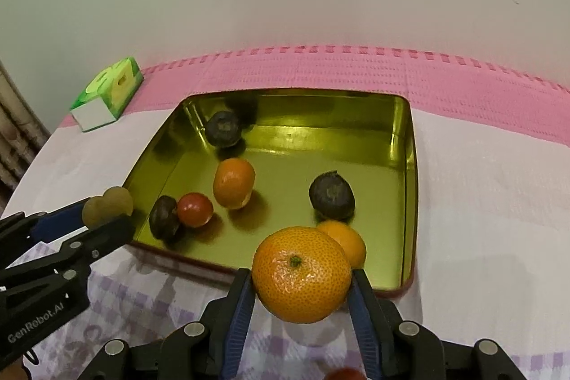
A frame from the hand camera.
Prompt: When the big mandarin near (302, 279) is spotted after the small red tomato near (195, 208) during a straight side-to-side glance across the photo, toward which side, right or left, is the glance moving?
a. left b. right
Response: b. right

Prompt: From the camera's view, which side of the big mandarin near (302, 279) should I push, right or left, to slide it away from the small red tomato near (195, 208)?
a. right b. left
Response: b. left

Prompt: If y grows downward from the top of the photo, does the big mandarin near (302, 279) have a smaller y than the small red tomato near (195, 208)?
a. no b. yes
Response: a. no

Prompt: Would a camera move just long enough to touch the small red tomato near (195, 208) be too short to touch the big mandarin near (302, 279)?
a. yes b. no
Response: b. no

